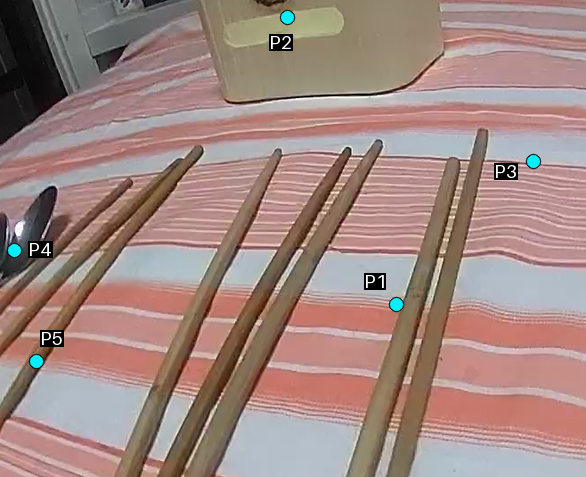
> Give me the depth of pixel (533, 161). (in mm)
248 mm
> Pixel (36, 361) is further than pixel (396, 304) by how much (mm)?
33 mm
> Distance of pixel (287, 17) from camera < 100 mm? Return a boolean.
false
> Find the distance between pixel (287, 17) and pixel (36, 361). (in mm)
273 mm
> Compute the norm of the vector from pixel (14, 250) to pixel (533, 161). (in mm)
295 mm
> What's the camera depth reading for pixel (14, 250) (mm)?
310 mm
